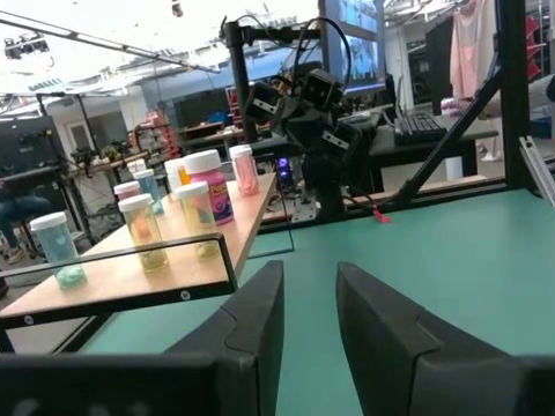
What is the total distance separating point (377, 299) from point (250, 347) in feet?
0.106

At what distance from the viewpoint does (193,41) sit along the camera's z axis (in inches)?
176.23

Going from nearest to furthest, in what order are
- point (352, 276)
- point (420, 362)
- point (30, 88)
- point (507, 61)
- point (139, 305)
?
1. point (420, 362)
2. point (352, 276)
3. point (139, 305)
4. point (507, 61)
5. point (30, 88)

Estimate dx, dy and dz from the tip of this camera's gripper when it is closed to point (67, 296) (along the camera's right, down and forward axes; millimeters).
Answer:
(-184, 53, 198)

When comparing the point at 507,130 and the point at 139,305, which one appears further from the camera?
the point at 507,130

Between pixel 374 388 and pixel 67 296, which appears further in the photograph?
pixel 67 296

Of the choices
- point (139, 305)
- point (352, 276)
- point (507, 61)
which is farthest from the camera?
point (507, 61)

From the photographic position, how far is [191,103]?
176.04 inches

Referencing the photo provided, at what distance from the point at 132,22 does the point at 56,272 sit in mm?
4820

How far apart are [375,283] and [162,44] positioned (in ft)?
16.386

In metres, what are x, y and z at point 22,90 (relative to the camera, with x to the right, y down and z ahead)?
(-3.004, -1.382, 4.380)

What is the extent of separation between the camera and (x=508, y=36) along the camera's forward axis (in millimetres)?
633

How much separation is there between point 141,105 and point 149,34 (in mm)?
837

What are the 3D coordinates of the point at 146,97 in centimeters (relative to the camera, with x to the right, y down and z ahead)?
(-162.2, -136.4, 462.9)

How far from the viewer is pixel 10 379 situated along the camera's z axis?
0.114 feet

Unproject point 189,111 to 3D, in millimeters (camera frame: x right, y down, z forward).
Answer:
(-1059, -1155, 4491)

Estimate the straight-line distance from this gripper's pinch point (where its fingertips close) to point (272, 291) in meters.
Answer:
0.030

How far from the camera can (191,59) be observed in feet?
14.891

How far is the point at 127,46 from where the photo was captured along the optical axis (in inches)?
172.86

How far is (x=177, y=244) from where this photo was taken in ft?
1.007

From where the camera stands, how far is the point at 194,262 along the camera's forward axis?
314mm

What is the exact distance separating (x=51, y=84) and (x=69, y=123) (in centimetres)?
53.4

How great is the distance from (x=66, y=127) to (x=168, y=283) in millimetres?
4860

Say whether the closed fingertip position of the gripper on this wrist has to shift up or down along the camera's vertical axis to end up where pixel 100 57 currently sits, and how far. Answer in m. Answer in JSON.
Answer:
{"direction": "up", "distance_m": 1.828}

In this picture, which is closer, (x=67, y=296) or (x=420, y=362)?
(x=420, y=362)

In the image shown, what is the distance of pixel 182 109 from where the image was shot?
14.725 ft

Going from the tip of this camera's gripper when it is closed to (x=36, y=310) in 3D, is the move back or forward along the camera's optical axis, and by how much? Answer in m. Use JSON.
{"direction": "forward", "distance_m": 0.186}
